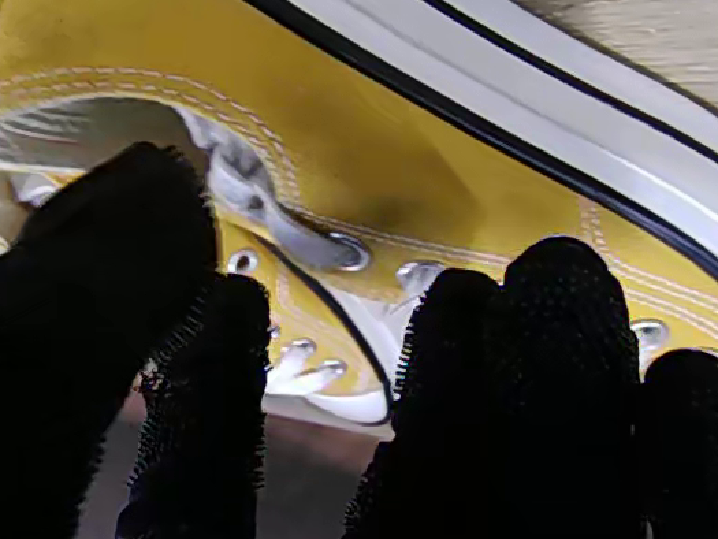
depth of pixel (375,145)	13 cm
farther from lens, pixel (317,439) or pixel (711,185)	pixel (317,439)
farther object (pixel (430,45) | pixel (330,519))	pixel (330,519)
d(pixel (673,293), pixel (330,519))	45 cm
pixel (673,293) depth	16 cm
pixel (702,188) depth estimate	15 cm
